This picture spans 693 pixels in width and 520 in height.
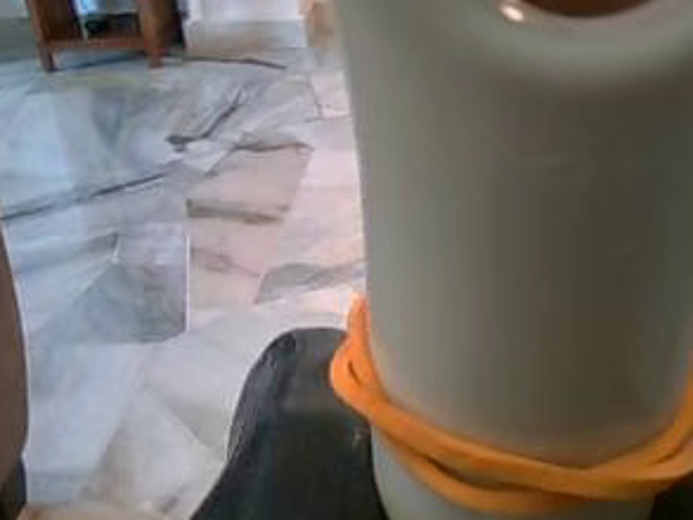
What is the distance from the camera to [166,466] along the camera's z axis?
1233 millimetres

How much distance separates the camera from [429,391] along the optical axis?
0.197 feet

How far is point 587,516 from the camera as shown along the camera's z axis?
6.1 cm

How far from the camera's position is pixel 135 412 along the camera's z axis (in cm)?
133.9

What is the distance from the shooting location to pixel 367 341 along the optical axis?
65mm

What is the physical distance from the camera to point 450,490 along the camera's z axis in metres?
0.061

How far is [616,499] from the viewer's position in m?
0.061

